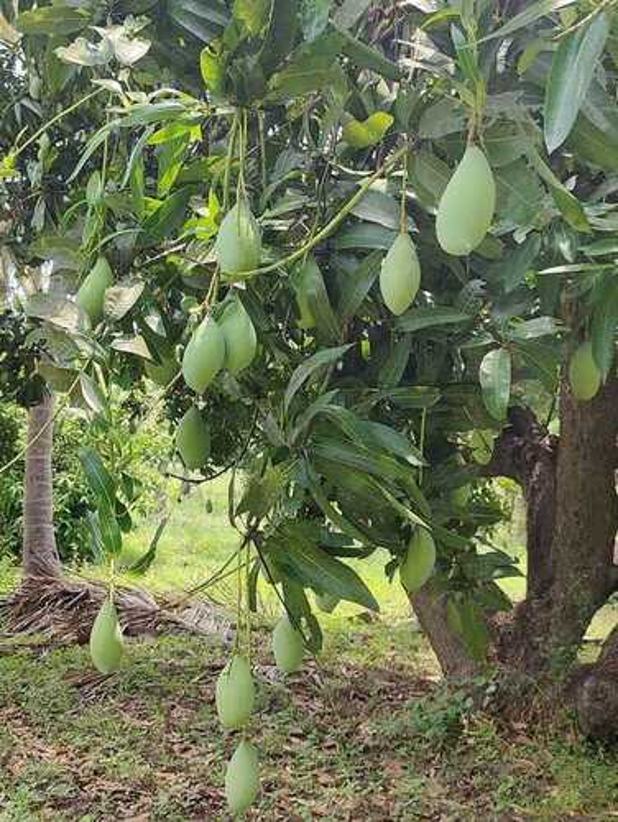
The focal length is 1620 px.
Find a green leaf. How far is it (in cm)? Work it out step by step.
Location: (572, 79)
Endpoints: (548, 150), (600, 13)
Size in pixels = √((600 − 548)² + (150 − 13)²) = 147 px
True size ≈ 17.2 cm
Distance from the camera = focal length × true size / size in pixels = 1620 × 17.2 / 147 = 189.6 cm
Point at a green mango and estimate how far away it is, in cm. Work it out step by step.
Location: (467, 204)
Endpoints: (456, 255), (480, 150)
Size in pixels = √((480 − 456)² + (255 − 150)²) = 108 px
True size ≈ 13.9 cm
Distance from the camera = focal length × true size / size in pixels = 1620 × 13.9 / 108 = 208.5 cm
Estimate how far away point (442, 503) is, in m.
2.905
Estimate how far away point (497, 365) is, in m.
2.499
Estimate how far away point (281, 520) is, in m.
2.582
